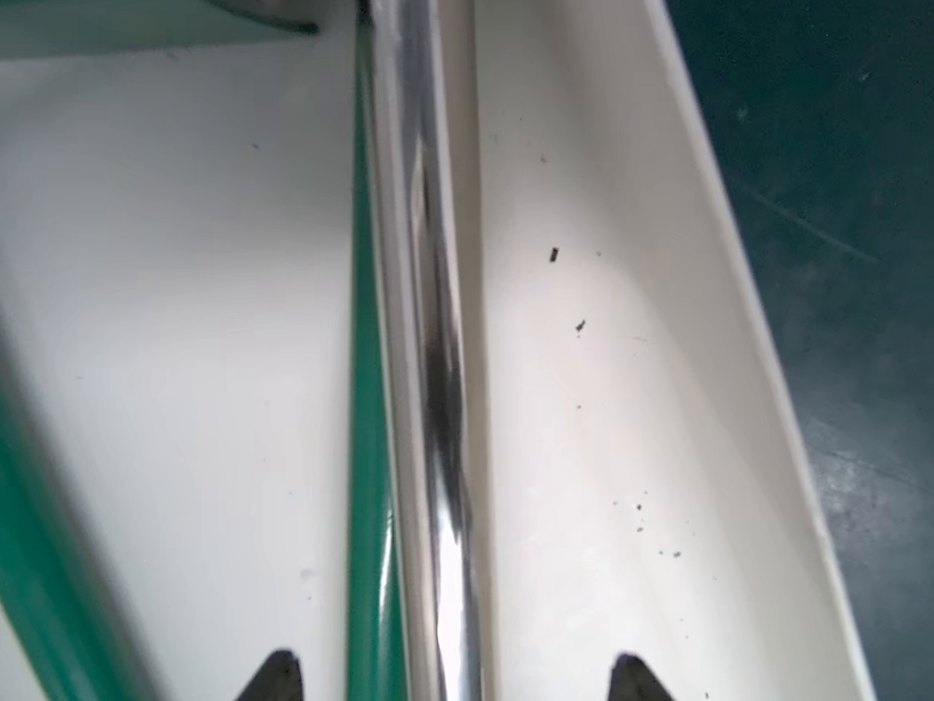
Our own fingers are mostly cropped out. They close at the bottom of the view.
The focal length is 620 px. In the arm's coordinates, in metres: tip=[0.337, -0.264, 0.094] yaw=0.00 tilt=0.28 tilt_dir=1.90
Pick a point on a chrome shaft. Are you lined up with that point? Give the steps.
Chrome shaft: pixel (441, 382)
Where the gripper would land: (468, 574)
Error right in the image ≈ -0.005 m
Error up in the image ≈ 0.038 m
Image right, in the arm's axes = (cos(yaw), sin(yaw)) = (cos(0.00), sin(0.00)) = (1.000, 0.000)
Image up, in the arm's axes = (-sin(yaw), cos(yaw)) = (0.000, 1.000)
Move = error right * image right + error up * image up = -0.005 * (1.000, 0.000) + 0.038 * (0.000, 1.000) = (-0.005, 0.038) m
Target = tip + move = (0.337, -0.264) + (-0.005, 0.038) = (0.332, -0.226) m
Length of the move = sqrt((-0.005)^2 + 0.038^2) = 0.038 m
Lined up (within 0.02 m)? 0.038 >= 0.02, so no
